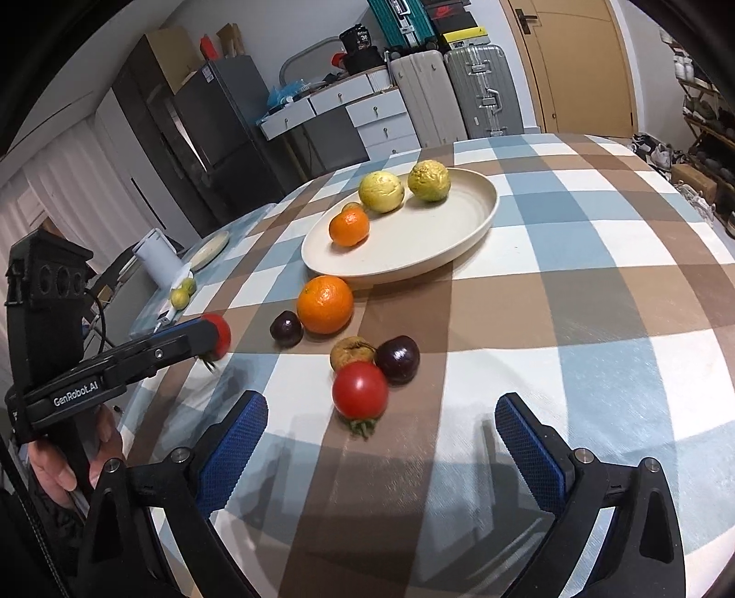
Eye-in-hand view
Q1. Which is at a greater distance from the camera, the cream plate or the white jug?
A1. the white jug

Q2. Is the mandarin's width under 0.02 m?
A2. no

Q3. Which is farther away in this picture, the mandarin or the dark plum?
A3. the mandarin

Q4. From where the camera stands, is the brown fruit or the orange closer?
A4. the brown fruit

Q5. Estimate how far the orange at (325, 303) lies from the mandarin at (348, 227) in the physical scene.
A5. 0.105 m

